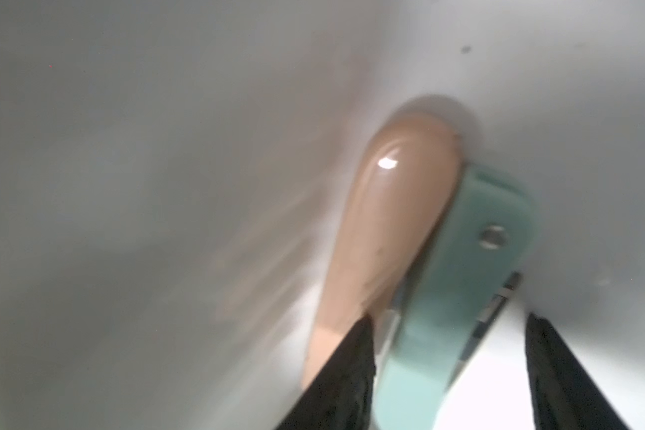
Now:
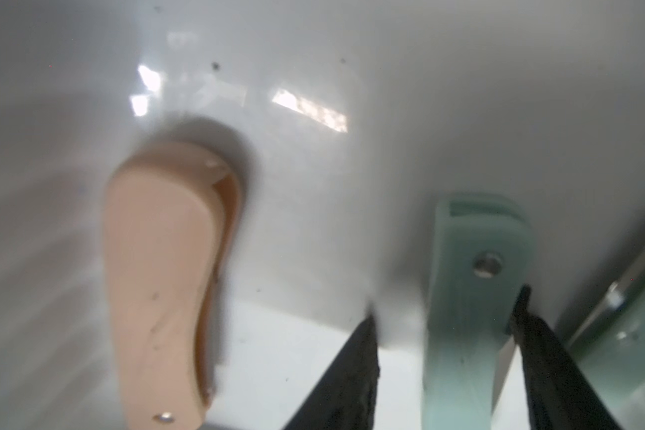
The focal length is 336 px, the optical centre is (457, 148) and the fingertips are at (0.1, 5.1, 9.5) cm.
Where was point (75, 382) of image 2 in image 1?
[280, 326]
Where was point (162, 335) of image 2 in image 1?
[369, 291]
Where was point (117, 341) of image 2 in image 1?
[324, 295]
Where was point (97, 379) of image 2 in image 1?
[290, 329]
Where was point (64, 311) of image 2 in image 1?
[298, 257]
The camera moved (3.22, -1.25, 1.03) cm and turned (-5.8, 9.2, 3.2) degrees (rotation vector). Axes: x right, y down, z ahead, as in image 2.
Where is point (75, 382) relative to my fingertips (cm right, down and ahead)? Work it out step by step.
Same point in image 1: (280, 326)
Lens distortion: small
With the camera's turn undone = (280, 326) rotated by (5.8, -9.2, -3.2) degrees = (226, 311)
Disparity in x = 226 - 75 = 151 px
Pixels from centre = 226 - 457 = -231 px
Depth = (focal length × move right - pixels from centre × move ahead) / disparity = (336 × 3.22 - (-231) × 1.03) / 151 = (1081.92 - (-237.93)) / 151 = 1319.85 / 151 = 8.7 cm
Right of the camera ≈ -10.0 cm
Down from the camera ≈ 5.7 cm
From the fingertips = (right, down, depth) - fingertips = (-10.0, 5.7, 8.7) - (0.1, 5.1, 9.5) = (-10.1, 0.6, -0.8) cm
If I closed now, would that point be between the fingertips? no
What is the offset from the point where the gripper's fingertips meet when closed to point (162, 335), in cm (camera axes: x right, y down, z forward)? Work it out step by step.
Same point in image 1: (369, 291)
Lens distortion: small
With the camera's turn undone = (369, 291) rotated by (5.8, -9.2, -3.2) degrees = (321, 265)
Disparity in x = 321 - 162 = 159 px
Pixels from centre = 321 - 457 = -136 px
Depth = (focal length × move right - pixels from centre × move ahead) / disparity = (336 × 3.22 - (-136) × 1.03) / 159 = (1081.92 - (-140.08)) / 159 = 1222 / 159 = 7.7 cm
Right of the camera ≈ -6.8 cm
Down from the camera ≈ 4.0 cm
From the fingertips = (right, down, depth) - fingertips = (-6.8, 4.0, 7.7) - (0.1, 5.1, 9.5) = (-6.9, -1.1, -1.8) cm
If I closed now, would that point be between the fingertips? no
